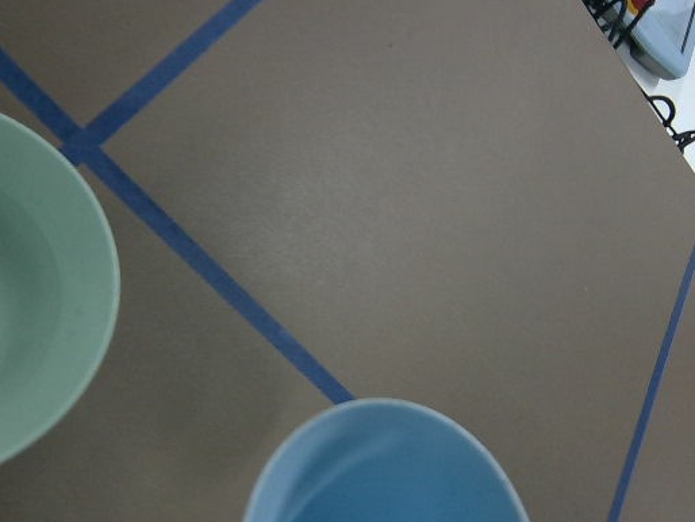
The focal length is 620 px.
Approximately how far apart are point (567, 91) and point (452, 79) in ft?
0.385

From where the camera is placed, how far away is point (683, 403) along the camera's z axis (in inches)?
17.97

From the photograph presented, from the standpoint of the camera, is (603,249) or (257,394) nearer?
(257,394)

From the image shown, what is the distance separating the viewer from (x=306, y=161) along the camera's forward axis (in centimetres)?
34.7

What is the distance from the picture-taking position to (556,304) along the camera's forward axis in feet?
1.369

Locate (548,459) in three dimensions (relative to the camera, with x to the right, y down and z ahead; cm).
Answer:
(11.9, 11.8, 37.8)

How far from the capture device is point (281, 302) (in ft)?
1.036

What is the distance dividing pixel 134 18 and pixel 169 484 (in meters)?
0.229

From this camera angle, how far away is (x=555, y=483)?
376 mm

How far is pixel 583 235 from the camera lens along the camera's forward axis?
45.0cm

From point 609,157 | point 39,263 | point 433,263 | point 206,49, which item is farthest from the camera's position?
point 609,157

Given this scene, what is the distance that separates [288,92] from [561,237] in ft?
0.710

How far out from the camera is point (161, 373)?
0.276m

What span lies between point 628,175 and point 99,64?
0.398 m

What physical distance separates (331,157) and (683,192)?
0.340 meters

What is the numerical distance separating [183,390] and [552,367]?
237 mm

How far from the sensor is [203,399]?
283 mm

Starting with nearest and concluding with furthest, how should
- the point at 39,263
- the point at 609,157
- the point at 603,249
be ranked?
1. the point at 39,263
2. the point at 603,249
3. the point at 609,157

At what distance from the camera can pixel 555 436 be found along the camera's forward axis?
386 millimetres

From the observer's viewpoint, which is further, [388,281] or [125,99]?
[388,281]

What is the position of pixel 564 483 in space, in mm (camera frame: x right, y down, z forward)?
(129, 133, 380)

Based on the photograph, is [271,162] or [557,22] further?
[557,22]

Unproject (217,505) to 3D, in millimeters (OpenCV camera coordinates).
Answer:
(-57, 107, 275)
